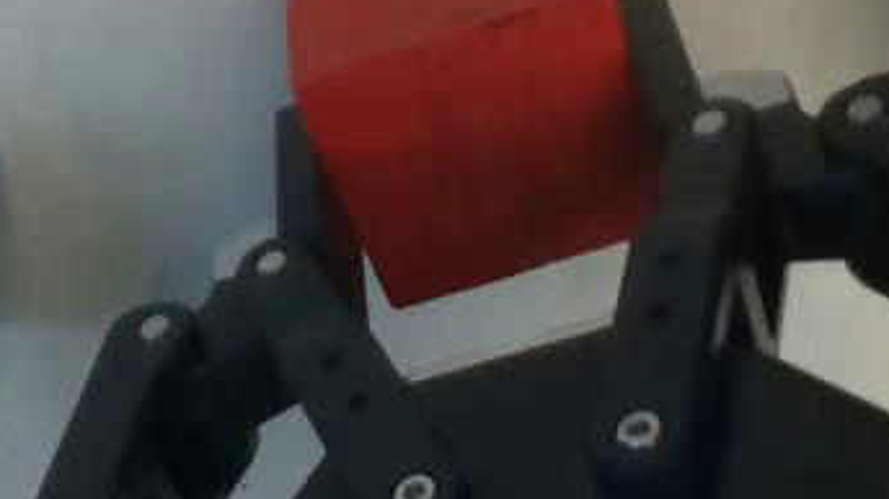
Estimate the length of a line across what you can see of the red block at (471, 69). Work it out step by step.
Physical size ≈ 4.6 cm
Edges: (307, 122), (617, 23)
Size in the image = sqrt((617 - 307)^2 + (122 - 23)^2) = 325 px
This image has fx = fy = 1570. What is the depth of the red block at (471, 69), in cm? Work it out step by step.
Depth = focal length * physical size / size in the image = 1570 * 4.6 / 325 = 22.2 cm
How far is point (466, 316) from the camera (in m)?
0.329
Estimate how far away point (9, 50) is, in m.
0.286
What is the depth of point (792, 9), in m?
0.280
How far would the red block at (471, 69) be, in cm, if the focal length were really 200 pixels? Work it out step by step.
Depth = focal length * physical size / size in the image = 200 * 4.6 / 325 = 2.8 cm
